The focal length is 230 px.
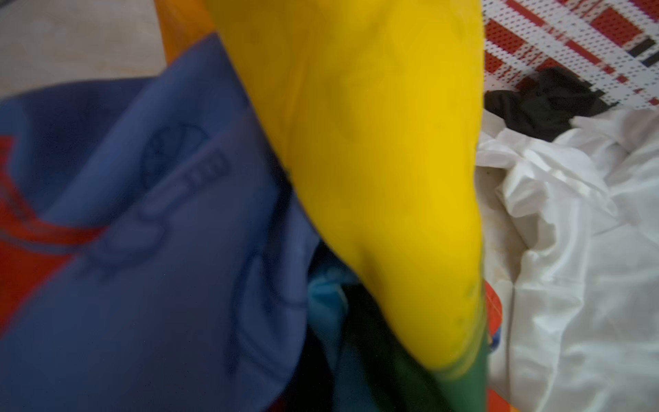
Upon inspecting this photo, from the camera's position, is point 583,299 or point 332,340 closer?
point 332,340

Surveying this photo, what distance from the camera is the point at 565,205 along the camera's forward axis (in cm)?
20.6

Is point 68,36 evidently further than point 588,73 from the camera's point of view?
No

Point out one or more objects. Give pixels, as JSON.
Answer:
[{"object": "cloth", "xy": [374, 142]}]

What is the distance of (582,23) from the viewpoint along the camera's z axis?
1.034 ft

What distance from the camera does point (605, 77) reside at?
0.359 metres

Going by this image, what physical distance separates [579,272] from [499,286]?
60 mm

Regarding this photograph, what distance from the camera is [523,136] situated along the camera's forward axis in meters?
0.249

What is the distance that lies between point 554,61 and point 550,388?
425mm

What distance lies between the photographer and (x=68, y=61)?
0.171m

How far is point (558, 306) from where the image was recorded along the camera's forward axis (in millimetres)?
199

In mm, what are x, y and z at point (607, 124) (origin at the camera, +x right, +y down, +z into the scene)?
(339, -92, 285)

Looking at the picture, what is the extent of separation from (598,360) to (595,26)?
39.7 cm

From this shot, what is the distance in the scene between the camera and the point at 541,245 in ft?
0.703

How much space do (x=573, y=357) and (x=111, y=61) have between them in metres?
0.430

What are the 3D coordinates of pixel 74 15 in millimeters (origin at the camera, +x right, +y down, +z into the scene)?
(-212, -144, 189)

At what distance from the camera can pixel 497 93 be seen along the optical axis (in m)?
0.392

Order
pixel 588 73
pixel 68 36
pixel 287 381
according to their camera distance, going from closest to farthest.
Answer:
pixel 287 381 → pixel 68 36 → pixel 588 73
